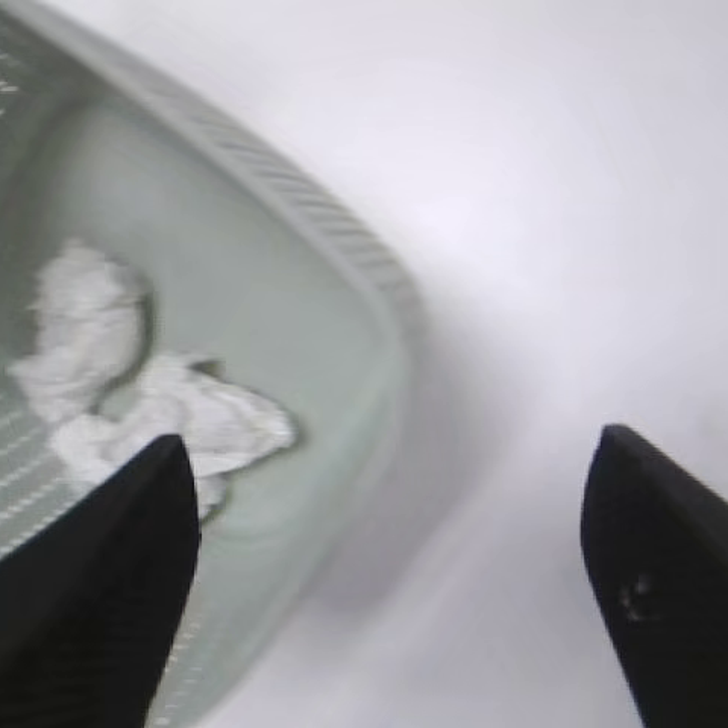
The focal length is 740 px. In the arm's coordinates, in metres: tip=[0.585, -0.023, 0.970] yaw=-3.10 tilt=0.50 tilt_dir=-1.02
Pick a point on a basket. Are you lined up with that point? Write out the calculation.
Basket: at (59, 140)
Where the gripper would land: (499, 399)
Error right in the image ~ -0.183 m
Error up in the image ~ 0.110 m
Image right, in the arm's axes = (cos(yaw), sin(yaw)) = (cos(-3.10), sin(-3.10)) = (-0.999, -0.042)
Image up, in the arm's axes = (-sin(yaw), cos(yaw)) = (0.042, -0.999)
Move = error right * image right + error up * image up = -0.183 * (-0.999, -0.042) + 0.110 * (0.042, -0.999) = (0.187, -0.102) m
New position = tip + move = (0.585, -0.023) + (0.187, -0.102) = (0.772, -0.125) m
Length of the move = sqrt(0.187**2 + (-0.102)**2) = 0.213 m
Lined up (within 0.02 m)? 0.213 >= 0.02, so no
